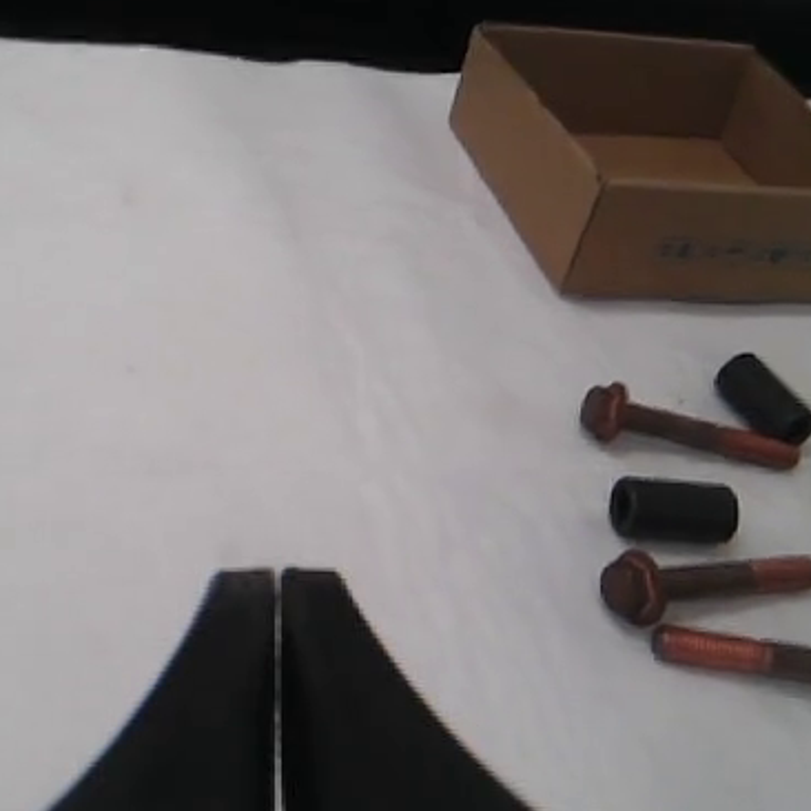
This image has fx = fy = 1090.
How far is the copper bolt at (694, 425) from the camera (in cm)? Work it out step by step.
Actual span ≈ 6.4 cm
Edge pixels: (581, 408), (767, 437)
Span in pixels = √((767 - 581)² + (437 - 408)²) = 188 px
Distance from the camera = focal length · actual span / span in pixels = 1090 · 6.4 / 188 = 37.1 cm
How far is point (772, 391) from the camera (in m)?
0.387
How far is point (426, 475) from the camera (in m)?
0.351
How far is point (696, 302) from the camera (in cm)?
45.4
